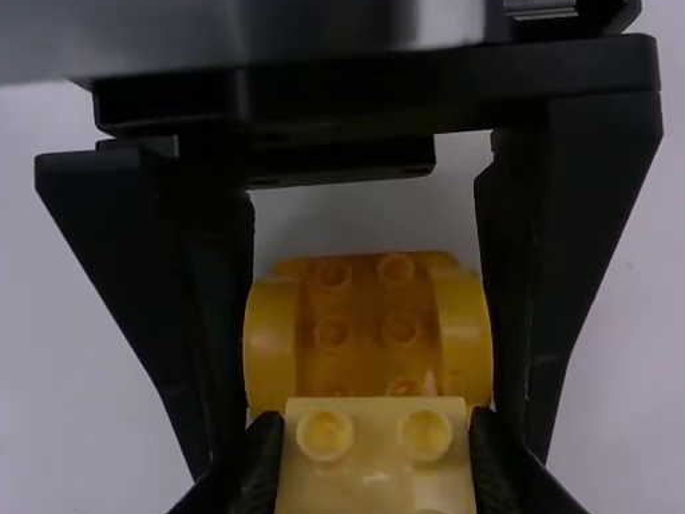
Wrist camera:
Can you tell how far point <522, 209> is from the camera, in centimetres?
9.3 centimetres
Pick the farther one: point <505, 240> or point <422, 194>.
point <422, 194>
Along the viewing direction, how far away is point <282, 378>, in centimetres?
10.8 centimetres
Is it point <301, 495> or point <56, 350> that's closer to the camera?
point <301, 495>
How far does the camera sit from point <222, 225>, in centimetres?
11.3 centimetres
